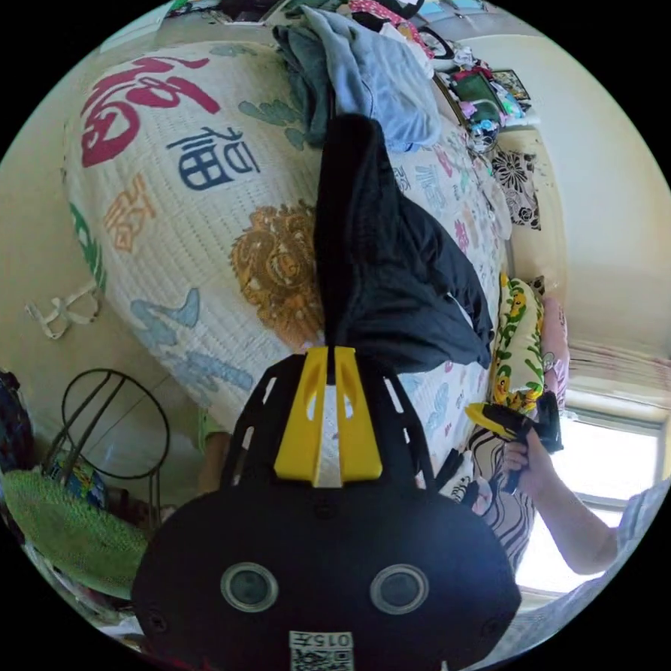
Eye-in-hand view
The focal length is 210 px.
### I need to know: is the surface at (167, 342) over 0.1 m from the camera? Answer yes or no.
yes

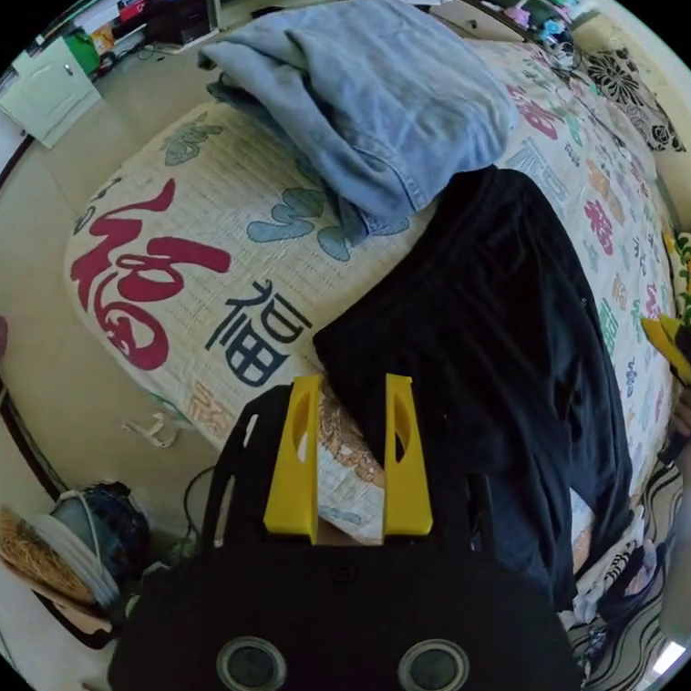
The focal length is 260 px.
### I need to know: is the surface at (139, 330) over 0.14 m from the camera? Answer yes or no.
yes

